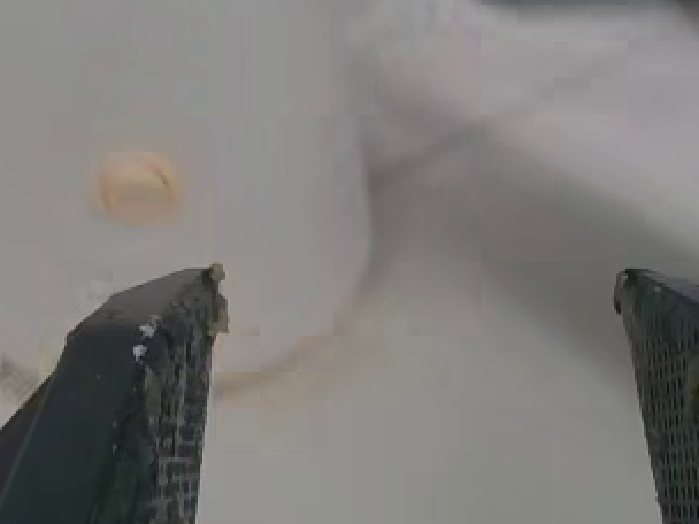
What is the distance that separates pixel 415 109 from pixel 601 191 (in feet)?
0.301

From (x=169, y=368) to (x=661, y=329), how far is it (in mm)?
49

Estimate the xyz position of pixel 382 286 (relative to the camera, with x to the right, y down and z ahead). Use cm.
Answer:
(1.1, 0.8, 32.1)

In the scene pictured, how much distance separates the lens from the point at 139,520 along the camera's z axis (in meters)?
0.071

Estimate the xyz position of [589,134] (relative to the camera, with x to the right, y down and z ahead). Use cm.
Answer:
(10.2, -5.5, 38.7)

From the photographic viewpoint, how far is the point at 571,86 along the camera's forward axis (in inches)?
16.37

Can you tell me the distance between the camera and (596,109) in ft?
1.316

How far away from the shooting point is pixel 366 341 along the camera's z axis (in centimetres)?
30.2

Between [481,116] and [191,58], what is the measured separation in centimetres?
20.1

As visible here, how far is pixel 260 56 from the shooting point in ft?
0.755

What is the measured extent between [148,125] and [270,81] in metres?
0.034

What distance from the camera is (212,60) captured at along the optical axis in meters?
0.224

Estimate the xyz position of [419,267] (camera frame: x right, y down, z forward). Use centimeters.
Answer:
(2.5, 0.2, 32.8)

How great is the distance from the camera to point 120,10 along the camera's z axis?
20.9cm

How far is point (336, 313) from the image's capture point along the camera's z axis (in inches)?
11.81

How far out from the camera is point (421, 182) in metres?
0.363

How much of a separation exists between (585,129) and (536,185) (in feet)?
0.153
